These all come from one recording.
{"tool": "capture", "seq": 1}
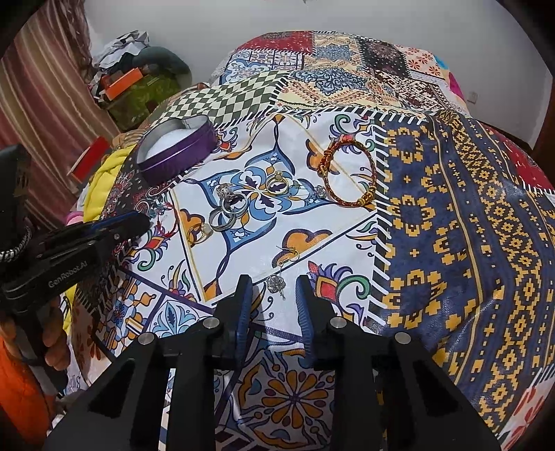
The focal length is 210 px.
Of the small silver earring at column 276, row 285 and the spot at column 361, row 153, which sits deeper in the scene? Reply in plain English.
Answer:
The spot at column 361, row 153.
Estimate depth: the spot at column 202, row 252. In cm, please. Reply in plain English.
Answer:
It's roughly 15.1 cm from the lens.
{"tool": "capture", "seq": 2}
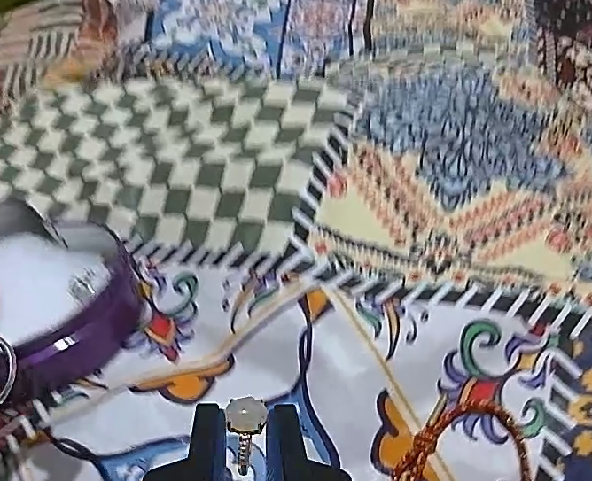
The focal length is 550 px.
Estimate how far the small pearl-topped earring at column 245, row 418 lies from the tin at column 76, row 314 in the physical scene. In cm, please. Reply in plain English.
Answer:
About 10.3 cm, straight-line.
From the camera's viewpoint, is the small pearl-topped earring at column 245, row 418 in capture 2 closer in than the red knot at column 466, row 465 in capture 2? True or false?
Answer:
true
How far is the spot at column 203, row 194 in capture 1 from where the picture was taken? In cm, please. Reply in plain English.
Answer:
The depth is 18.5 cm.
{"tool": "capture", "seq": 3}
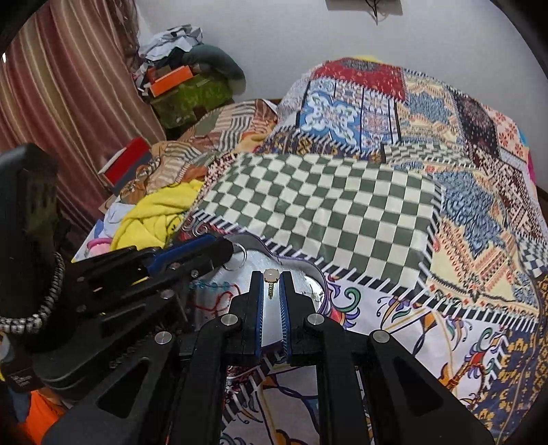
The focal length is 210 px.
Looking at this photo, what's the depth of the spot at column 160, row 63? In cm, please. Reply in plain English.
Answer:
Depth: 93.1 cm.
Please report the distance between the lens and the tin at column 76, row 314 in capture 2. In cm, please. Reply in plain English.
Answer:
I'd say 19.7 cm.
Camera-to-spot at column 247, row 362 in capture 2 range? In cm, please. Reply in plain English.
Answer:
Estimated at 21.3 cm.
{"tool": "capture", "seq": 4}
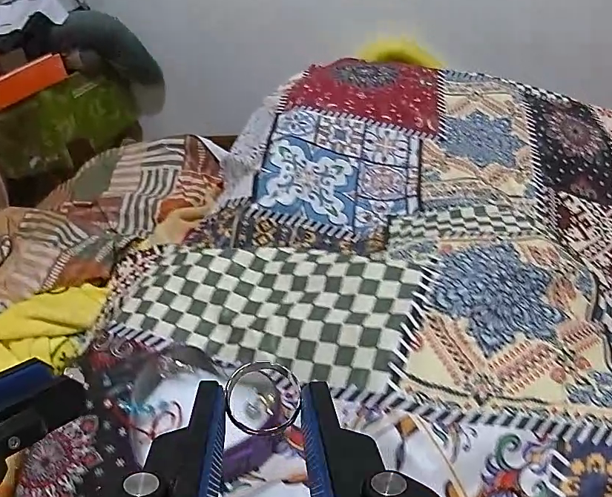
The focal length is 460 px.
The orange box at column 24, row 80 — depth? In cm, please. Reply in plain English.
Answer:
118.8 cm or so.
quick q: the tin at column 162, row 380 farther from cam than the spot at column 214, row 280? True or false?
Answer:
false
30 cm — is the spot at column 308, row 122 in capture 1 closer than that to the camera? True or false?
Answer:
true
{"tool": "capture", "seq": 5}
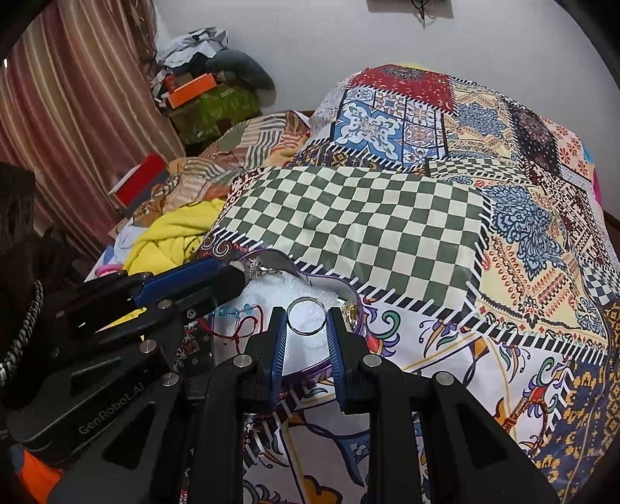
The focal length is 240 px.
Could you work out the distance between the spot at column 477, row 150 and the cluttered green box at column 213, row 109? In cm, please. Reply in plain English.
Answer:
131.1 cm
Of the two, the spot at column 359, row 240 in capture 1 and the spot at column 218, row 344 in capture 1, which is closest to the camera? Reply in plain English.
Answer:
The spot at column 218, row 344 in capture 1 is the nearer one.
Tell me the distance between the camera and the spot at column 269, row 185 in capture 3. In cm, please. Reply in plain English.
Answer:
I'd estimate 22.2 cm.
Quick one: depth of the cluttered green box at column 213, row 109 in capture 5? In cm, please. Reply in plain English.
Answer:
About 110.8 cm.
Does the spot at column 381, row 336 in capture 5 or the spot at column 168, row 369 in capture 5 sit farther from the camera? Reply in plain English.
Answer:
It's the spot at column 381, row 336 in capture 5.
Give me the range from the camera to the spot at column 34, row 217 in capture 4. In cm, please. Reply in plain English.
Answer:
Depth: 84.7 cm.
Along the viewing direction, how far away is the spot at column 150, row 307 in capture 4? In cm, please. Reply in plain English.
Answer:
The spot at column 150, row 307 in capture 4 sits about 36.3 cm away.
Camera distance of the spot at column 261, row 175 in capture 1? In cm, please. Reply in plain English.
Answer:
It's roughly 19.2 cm from the lens.
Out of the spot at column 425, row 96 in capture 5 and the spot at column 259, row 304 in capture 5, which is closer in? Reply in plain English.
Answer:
Closer: the spot at column 259, row 304 in capture 5
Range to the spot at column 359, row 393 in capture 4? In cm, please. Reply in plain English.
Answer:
The camera is 28.0 cm from the spot at column 359, row 393 in capture 4.
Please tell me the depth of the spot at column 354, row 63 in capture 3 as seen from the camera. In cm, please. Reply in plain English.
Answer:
The spot at column 354, row 63 in capture 3 sits about 41.3 cm away.
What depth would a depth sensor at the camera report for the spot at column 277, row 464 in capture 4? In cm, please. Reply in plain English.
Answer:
I'd estimate 26.4 cm.
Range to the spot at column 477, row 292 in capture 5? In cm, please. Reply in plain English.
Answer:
About 12.3 cm from the camera.
